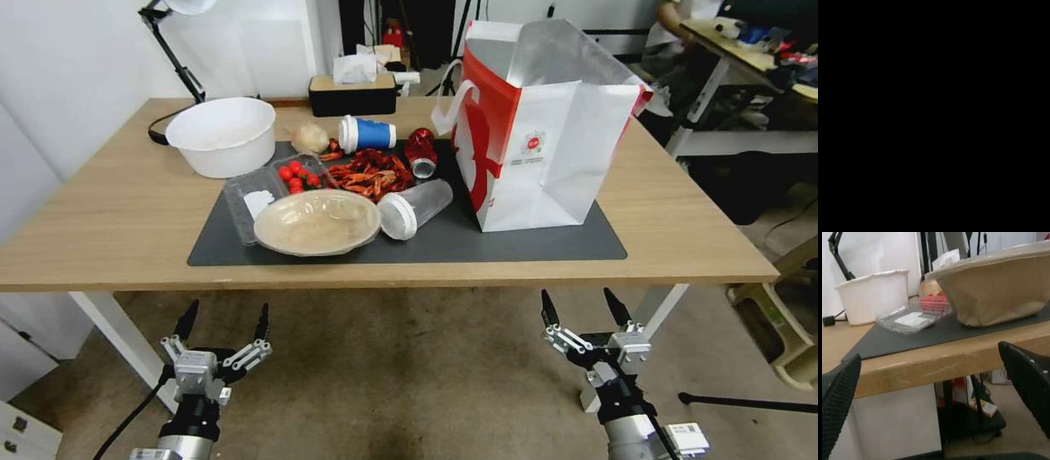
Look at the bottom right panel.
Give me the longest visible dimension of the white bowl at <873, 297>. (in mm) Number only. 189
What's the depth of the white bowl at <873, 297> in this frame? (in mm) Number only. 438
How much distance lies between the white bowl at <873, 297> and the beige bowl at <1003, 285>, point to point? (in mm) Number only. 325
